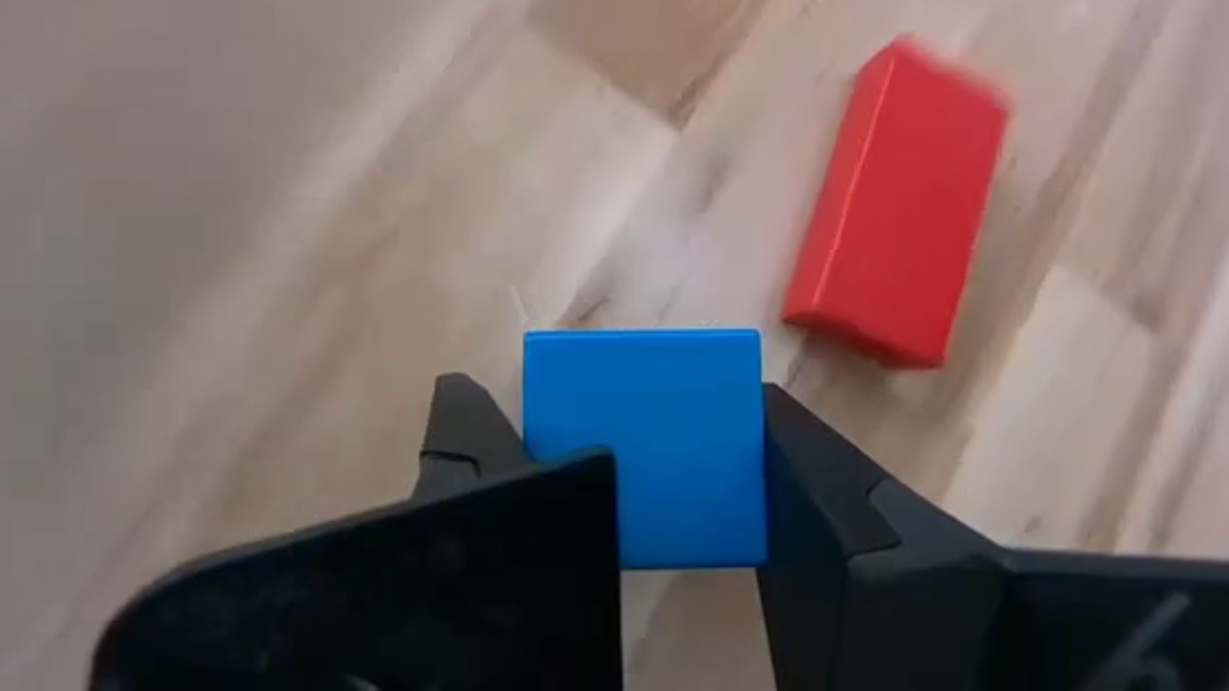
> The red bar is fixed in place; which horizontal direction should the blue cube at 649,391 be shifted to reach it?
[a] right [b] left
a
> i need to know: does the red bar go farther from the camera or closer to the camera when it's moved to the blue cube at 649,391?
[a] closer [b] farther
a
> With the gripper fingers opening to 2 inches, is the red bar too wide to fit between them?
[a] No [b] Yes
a
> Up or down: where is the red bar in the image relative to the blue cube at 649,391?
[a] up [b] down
a
